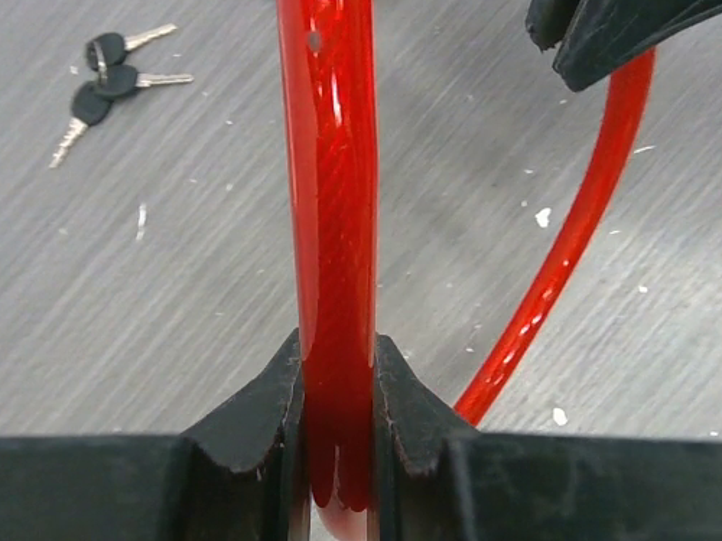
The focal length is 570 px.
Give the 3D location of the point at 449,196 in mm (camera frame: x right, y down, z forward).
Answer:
(50, -42, 323)

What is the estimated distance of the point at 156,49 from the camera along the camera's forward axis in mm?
371

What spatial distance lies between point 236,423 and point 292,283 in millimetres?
248

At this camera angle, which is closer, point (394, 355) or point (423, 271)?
point (394, 355)

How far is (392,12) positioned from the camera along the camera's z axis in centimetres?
34.8

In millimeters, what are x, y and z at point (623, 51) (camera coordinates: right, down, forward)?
(69, -58, 150)

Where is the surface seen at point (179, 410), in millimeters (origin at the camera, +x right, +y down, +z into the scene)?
(-107, 82, 328)

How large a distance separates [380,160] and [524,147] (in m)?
0.082

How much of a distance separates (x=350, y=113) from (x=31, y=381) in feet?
1.149

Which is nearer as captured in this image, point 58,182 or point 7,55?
point 58,182

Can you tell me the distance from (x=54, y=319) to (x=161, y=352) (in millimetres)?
78

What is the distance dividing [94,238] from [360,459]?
30.9 centimetres

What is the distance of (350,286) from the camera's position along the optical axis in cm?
8.9

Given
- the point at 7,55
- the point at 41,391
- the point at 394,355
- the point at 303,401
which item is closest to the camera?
the point at 303,401

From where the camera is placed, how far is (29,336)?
1.153 feet

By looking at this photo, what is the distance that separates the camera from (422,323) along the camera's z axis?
31.4 cm

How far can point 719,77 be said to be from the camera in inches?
12.22

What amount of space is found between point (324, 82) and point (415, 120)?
0.877 ft

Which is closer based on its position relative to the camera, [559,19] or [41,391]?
[559,19]

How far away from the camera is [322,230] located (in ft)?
0.277

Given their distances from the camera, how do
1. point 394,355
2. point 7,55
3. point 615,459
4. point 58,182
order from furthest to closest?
point 7,55 → point 58,182 → point 394,355 → point 615,459

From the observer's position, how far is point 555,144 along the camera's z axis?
31.8 cm

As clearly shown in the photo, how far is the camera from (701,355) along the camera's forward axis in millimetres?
289
